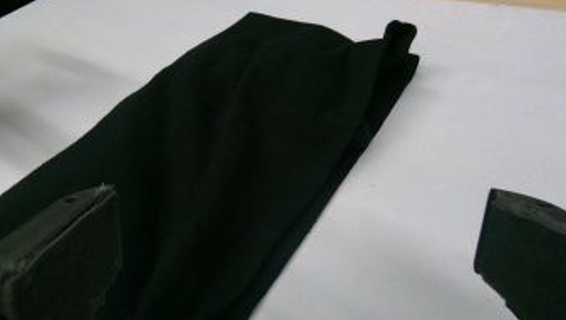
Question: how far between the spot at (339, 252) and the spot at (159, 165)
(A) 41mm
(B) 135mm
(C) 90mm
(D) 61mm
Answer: B

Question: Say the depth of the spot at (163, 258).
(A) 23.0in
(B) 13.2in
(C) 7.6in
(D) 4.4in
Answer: C

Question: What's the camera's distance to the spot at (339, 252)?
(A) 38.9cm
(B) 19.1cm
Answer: B

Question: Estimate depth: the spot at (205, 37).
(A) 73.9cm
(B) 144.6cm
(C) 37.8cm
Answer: C

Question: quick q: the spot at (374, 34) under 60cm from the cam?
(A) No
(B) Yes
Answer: B

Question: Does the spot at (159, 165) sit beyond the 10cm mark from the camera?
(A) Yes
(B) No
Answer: A

